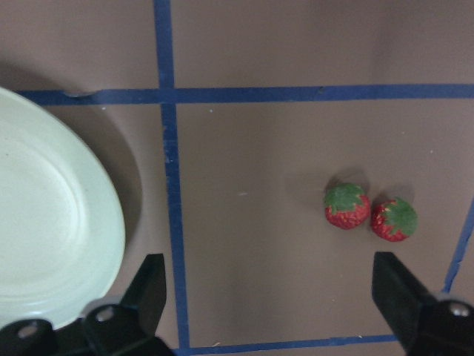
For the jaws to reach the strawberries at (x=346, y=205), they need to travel 0.058 metres right, 0.003 metres up and 0.081 metres forward.
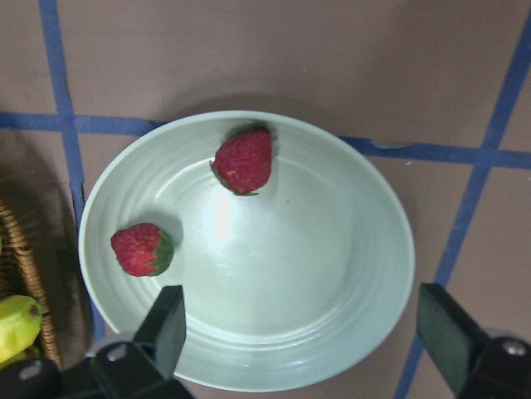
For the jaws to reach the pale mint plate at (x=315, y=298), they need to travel 0.015 metres right, 0.048 metres down and 0.091 metres forward.
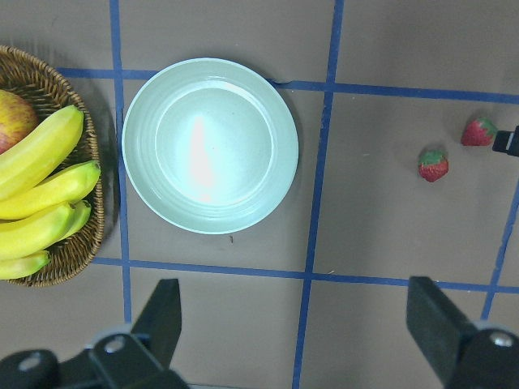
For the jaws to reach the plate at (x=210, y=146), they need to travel 0.083 metres left, 0.034 metres up and 0.294 metres forward.
